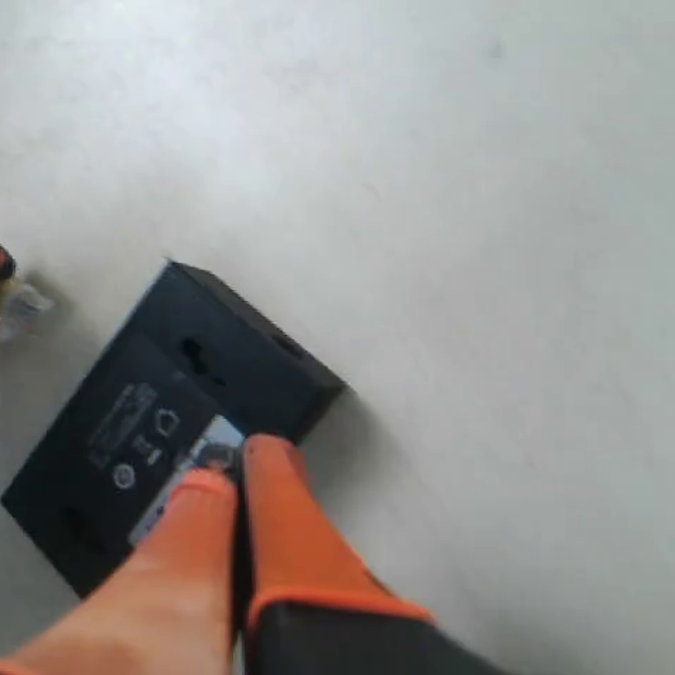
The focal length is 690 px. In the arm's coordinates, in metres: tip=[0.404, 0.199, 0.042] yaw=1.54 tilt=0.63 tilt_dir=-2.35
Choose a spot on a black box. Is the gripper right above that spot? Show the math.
Black box: at (197, 371)
Where the gripper would land: (346, 451)
Gap right in the picture ≈ -0.025 m
Gap up in the picture ≈ 0.019 m
Picture right, in the arm's axes = (cos(yaw), sin(yaw)) = (cos(1.54), sin(1.54)) = (0.031, 1.000)
Picture up, in the arm's axes = (-sin(yaw), cos(yaw)) = (-1.000, 0.031)
Move = gap right × picture right + gap up × picture up = -0.025 × (0.031, 1.000) + 0.019 × (-1.000, 0.031) = (-0.020, -0.024) m
New position = tip + move = (0.404, 0.199) + (-0.020, -0.024) = (0.384, 0.175) m
Distance to move = √((-0.020)² + (-0.024)²) = 0.031 m
Lined up (within 0.02 m)? 0.031 ≥ 0.02, so no
